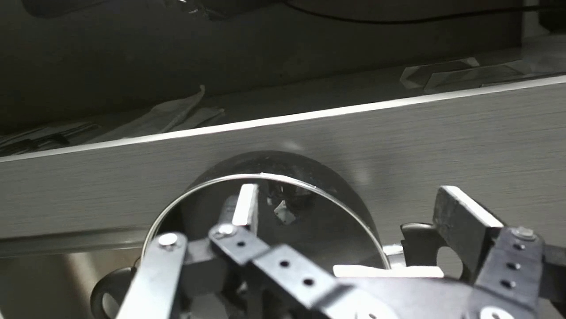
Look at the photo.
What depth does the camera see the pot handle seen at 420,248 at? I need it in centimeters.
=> 28.8 cm
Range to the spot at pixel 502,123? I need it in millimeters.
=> 344 mm
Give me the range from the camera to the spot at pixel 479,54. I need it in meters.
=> 0.930 m
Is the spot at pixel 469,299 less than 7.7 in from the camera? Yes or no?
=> yes
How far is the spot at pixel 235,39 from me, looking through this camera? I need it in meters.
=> 1.085 m
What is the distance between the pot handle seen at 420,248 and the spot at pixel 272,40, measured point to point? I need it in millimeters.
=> 913 mm
